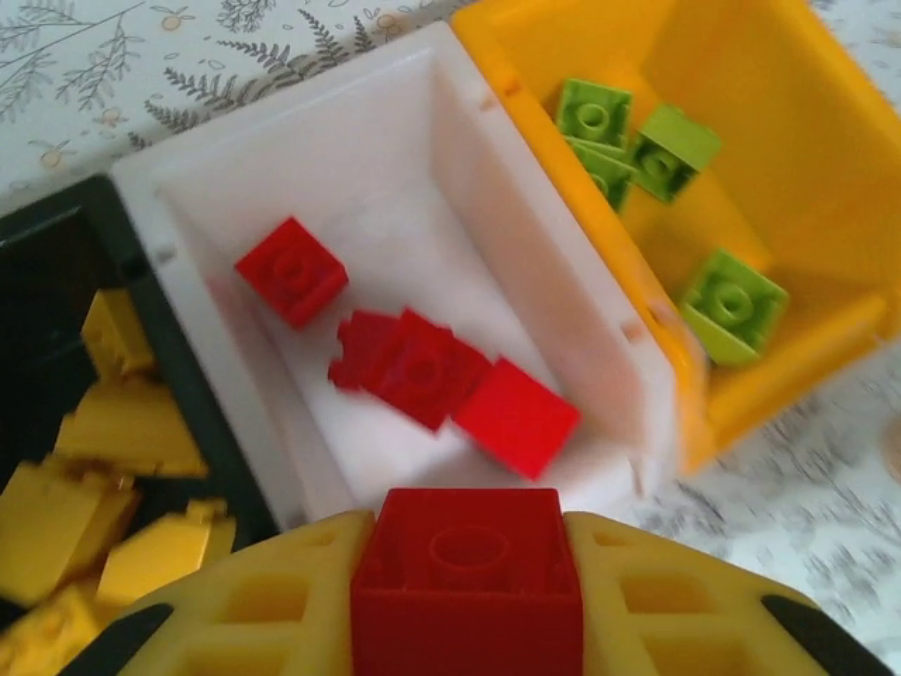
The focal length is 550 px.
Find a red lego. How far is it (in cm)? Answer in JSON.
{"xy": [468, 556], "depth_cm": 8.0}
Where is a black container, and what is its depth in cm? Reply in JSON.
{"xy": [42, 282], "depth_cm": 18.9}
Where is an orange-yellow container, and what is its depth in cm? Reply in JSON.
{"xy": [803, 155], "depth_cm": 21.7}
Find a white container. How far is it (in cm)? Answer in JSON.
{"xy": [183, 176], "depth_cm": 17.5}
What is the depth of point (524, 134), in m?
0.18
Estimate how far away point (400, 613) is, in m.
0.07
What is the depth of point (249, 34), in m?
0.27
